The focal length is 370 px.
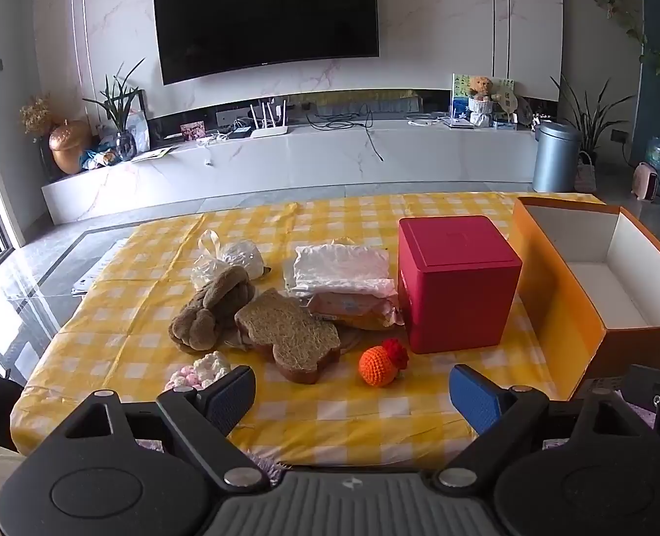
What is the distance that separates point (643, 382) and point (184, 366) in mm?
453

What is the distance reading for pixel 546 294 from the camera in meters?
0.387

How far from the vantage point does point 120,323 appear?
500mm

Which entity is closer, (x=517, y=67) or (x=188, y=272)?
(x=188, y=272)

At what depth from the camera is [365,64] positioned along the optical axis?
5.959ft

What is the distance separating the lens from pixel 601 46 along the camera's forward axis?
1.594 m

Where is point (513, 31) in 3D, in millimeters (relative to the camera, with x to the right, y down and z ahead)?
(1051, -1420, 1634)

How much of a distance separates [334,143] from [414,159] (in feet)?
1.431

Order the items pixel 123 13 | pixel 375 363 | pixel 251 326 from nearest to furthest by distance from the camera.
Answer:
pixel 375 363
pixel 251 326
pixel 123 13

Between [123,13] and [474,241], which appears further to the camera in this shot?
[123,13]

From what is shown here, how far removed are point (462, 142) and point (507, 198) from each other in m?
1.220

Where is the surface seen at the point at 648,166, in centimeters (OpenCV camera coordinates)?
(206.0, -70.7, 165.1)

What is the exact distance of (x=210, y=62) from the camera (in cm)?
170.3

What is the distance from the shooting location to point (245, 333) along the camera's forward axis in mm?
423

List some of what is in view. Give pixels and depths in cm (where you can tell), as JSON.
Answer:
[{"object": "red cube box", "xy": [453, 283], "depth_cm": 35.7}, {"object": "orange box", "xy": [595, 300]}, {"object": "bread-shaped loofah sponge", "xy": [289, 334], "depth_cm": 40.1}, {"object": "brown knotted plush", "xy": [211, 307], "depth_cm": 43.4}, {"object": "grey bin", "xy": [556, 155], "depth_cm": 162.1}, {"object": "plastic bag", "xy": [228, 258]}]

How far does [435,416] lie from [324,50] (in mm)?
1878

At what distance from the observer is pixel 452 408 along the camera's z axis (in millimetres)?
343

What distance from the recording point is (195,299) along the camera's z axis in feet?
1.448
